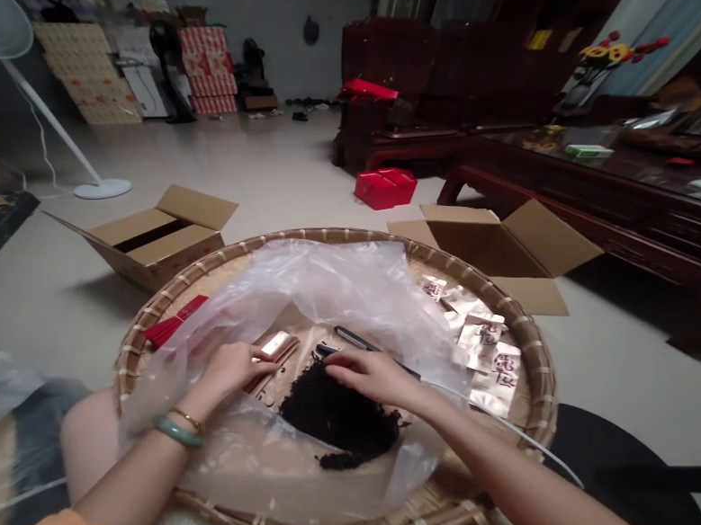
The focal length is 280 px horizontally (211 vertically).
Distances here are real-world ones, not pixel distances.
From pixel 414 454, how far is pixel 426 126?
2.300 m

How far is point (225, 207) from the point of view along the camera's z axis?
0.962 m

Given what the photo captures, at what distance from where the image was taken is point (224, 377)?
0.329 metres

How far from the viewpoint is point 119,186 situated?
1.792 metres

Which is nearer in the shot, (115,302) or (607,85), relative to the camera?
(115,302)

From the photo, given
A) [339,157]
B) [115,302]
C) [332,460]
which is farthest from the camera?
[339,157]

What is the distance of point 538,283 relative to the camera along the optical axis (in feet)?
3.033

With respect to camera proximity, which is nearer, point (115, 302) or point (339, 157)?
point (115, 302)

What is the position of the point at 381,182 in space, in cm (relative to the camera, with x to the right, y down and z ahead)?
(17.4, -62.7, 170.9)

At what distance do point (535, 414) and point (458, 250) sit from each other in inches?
35.62

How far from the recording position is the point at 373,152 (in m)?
1.829

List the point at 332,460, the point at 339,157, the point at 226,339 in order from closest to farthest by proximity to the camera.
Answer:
the point at 332,460 → the point at 226,339 → the point at 339,157

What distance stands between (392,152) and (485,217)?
990mm

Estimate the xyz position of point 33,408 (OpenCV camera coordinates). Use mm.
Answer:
(-655, 402, 494)

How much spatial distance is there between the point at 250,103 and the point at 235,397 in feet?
17.297

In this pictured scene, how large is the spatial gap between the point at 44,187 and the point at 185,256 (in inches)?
72.25

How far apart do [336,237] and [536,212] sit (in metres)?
0.749

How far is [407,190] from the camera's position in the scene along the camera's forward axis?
1.770 m

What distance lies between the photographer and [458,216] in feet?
4.292

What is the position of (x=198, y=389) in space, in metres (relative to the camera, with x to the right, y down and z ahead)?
(-0.181, 0.200, 0.311)

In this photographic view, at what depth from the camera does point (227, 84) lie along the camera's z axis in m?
3.856

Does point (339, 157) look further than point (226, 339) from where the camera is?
Yes

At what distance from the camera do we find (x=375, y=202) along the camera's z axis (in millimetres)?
1762
